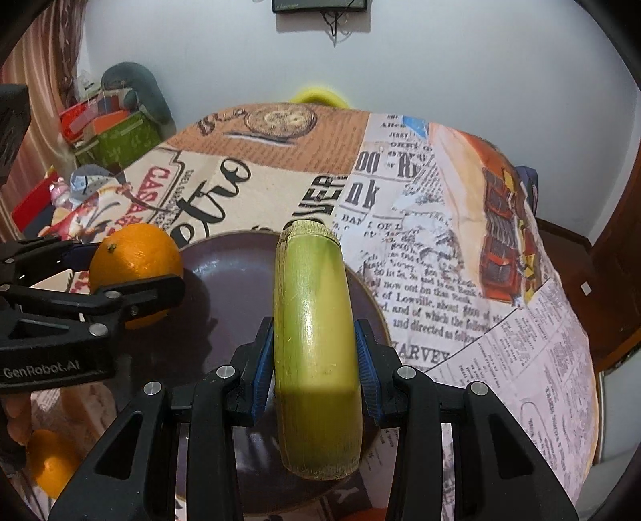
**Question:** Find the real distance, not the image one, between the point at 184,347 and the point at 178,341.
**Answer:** My estimate is 7 millimetres.

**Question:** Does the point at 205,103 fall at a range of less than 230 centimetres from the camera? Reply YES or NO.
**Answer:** YES

